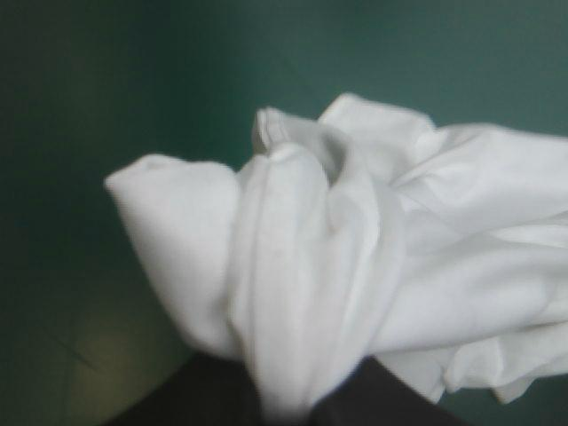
Now find how far pixel (374, 51) is from pixel (35, 42). Use inches. No need to be exact.
Answer:
12in
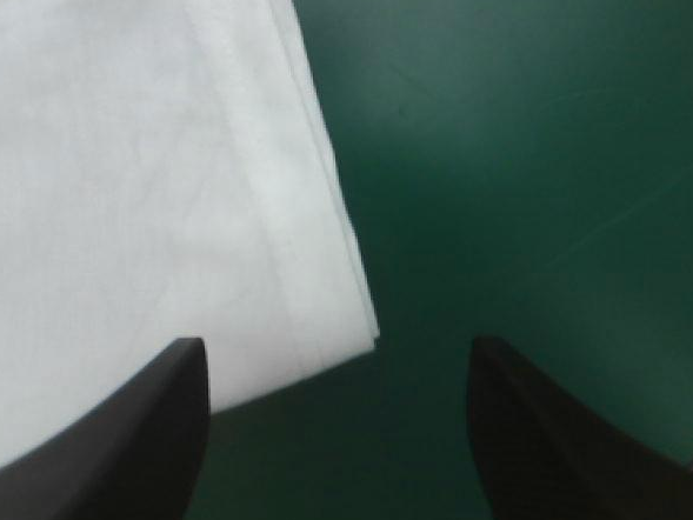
Now find how far the cloth at (119, 185) is from the bare teal-green cover at (532, 147). Use inches. No need to be exact.
Answer:
5in
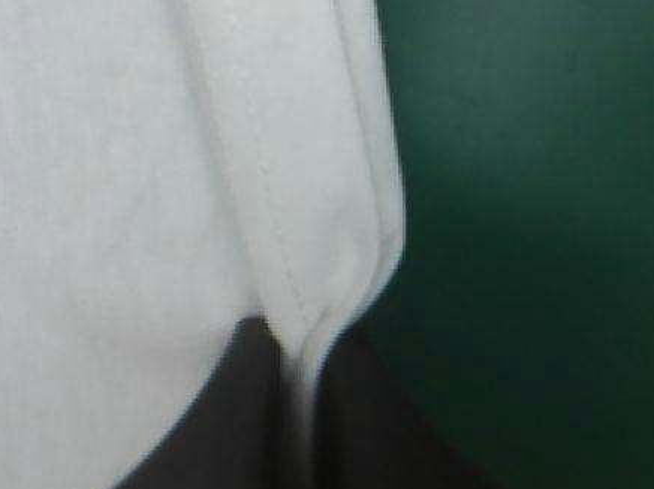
Now find how far pixel (214, 189) is from the T-shirt at (51, 154). Use inches. No need to be exact.
Answer:
1in
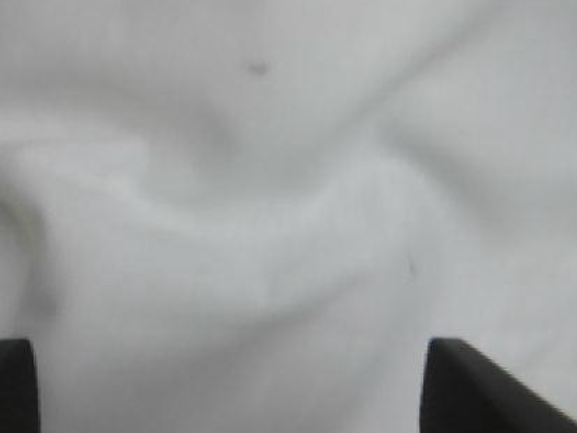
Now find how far pixel (572, 380) is from pixel (496, 369). Use inches. No need to be exact.
Answer:
5in
